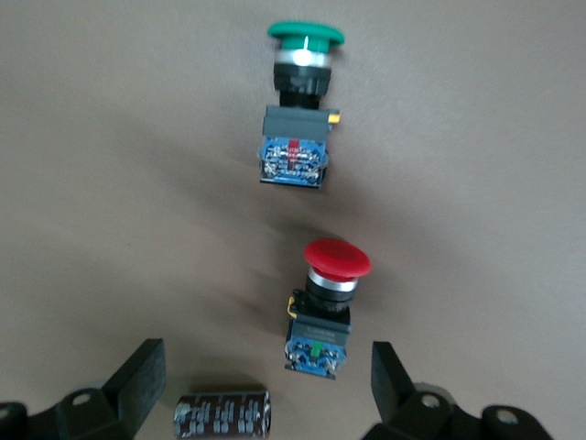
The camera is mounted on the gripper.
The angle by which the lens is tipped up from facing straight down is 15°.
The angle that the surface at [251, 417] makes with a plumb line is 48°.
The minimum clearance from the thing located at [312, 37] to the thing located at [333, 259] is 9.9 cm.
